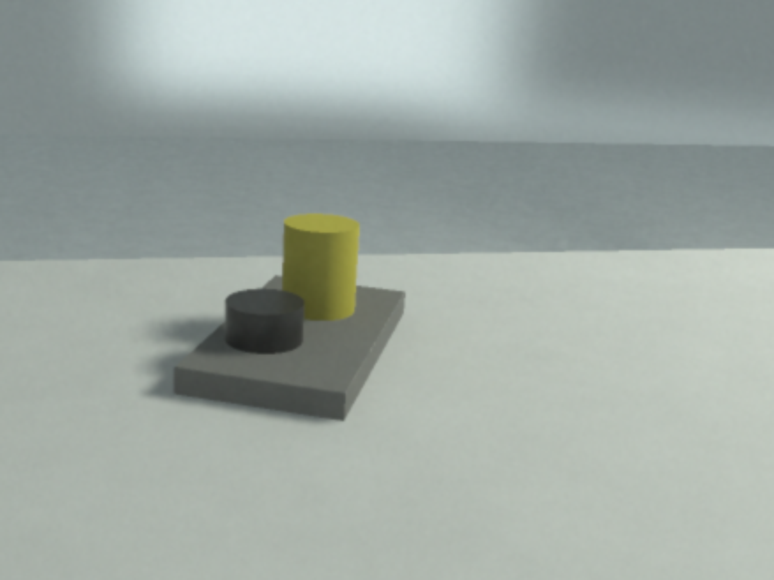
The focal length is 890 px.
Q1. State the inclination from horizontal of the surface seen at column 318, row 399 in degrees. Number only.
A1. 89

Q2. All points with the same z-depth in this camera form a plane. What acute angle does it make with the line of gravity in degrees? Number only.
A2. 18

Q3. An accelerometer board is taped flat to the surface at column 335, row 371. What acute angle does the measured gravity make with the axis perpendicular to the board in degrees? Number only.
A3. 0

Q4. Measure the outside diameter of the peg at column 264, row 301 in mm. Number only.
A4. 41

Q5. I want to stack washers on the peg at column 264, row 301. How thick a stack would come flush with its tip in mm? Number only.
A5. 21

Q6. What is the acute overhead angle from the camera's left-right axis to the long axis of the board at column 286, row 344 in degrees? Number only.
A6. 79

